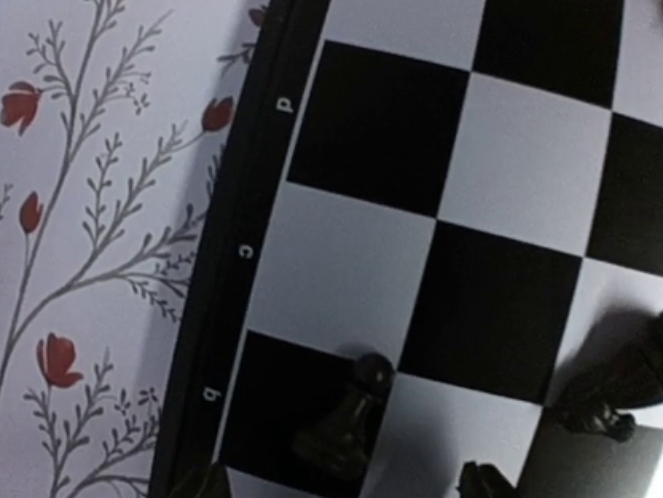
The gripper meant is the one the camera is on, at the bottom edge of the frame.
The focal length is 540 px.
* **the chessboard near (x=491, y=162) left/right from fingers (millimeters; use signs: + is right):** 29
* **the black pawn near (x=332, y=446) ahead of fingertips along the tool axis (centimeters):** 1
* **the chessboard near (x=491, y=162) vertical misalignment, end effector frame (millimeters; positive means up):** 51
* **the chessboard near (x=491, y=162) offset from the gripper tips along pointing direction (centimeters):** 4
